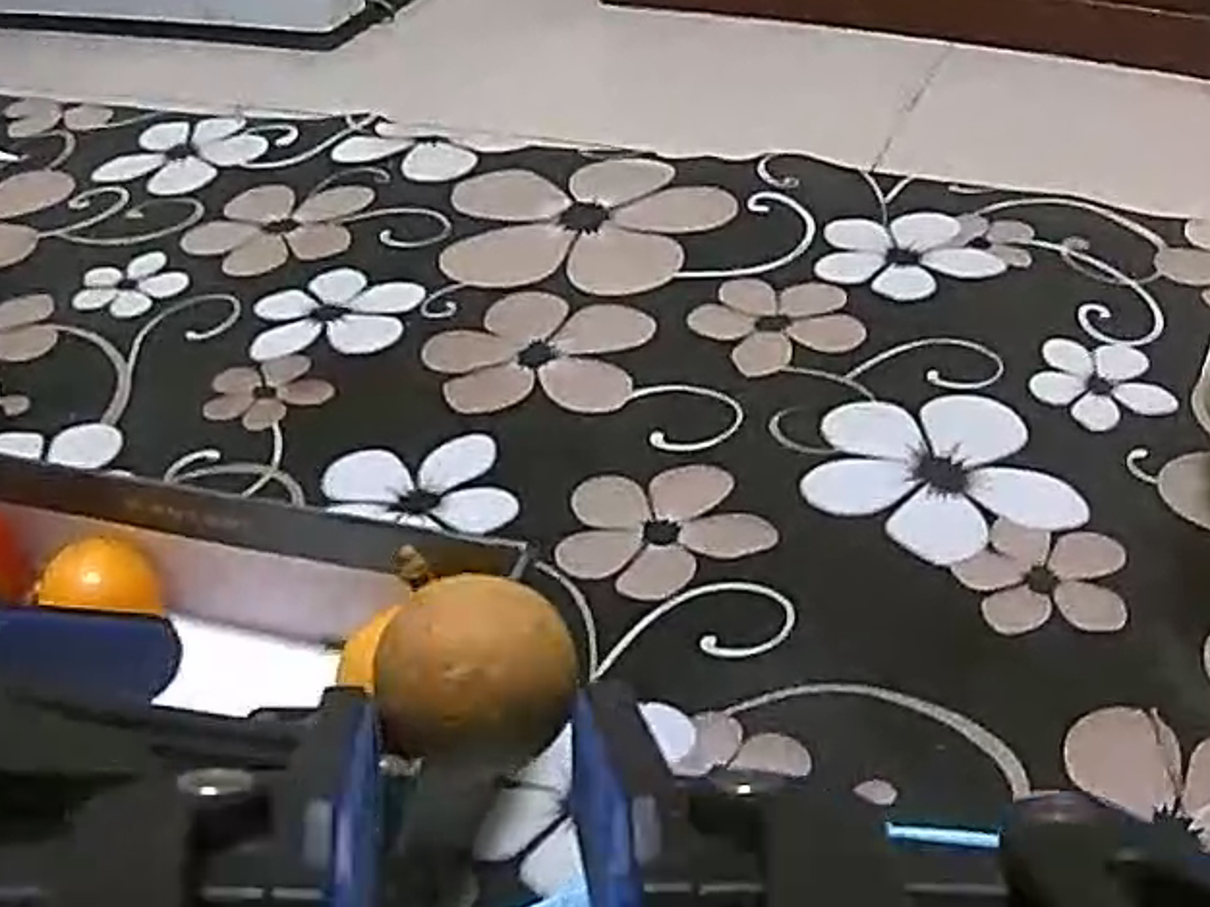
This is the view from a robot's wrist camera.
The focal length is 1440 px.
Would you say the brown fruit at pixel <478, 670> is wider than 50 mm? Reply YES or NO.
Answer:
NO
Please report the distance between the lens and the brown fruit at pixel <478, 670>. (in mm) Answer in a sentence.
Answer:
It's 144 mm away.
